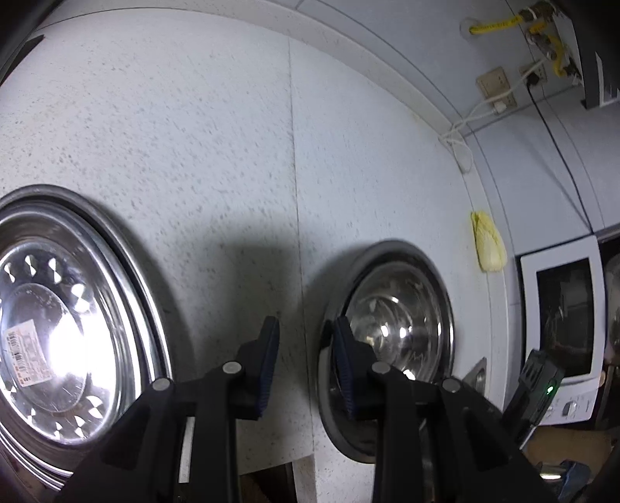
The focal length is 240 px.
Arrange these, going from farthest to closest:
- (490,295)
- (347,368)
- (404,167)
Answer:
(490,295)
(404,167)
(347,368)

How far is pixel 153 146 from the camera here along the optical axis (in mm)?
133

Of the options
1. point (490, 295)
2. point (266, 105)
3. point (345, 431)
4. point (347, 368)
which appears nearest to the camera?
point (347, 368)

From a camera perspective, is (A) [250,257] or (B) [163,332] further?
(A) [250,257]

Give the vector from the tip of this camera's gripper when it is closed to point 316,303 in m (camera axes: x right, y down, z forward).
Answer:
(0.008, 0.000, 0.055)

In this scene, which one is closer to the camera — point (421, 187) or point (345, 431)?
point (345, 431)

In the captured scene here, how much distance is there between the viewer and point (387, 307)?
7.86 inches

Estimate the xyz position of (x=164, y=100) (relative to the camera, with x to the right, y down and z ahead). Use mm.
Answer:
(-121, -135, 140)

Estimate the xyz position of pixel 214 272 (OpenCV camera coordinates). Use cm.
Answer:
(-6.0, 0.8, 14.7)

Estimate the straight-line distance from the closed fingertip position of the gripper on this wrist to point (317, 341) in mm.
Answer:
58

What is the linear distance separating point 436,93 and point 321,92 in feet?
1.09

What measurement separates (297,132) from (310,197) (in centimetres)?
7.2

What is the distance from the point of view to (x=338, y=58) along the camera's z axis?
0.976ft

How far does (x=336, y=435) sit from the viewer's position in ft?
0.38

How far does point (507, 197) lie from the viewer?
41.6cm

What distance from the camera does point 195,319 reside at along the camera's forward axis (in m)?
0.13

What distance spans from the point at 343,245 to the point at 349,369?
0.465 ft

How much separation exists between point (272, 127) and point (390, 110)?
281 millimetres

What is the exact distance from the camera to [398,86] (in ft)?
1.17

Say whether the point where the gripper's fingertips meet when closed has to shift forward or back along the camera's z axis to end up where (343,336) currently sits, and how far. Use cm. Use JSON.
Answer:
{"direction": "back", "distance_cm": 3.0}

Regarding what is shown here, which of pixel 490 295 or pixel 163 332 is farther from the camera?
pixel 490 295

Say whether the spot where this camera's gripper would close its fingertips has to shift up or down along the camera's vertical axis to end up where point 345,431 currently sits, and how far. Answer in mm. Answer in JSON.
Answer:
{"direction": "down", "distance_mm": 72}

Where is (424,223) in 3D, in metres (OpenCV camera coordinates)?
(0.169, -0.053, 0.311)

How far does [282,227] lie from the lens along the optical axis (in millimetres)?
181

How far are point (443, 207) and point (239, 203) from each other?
0.36 m

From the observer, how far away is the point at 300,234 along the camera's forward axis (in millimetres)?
188

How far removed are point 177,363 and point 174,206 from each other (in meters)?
0.10
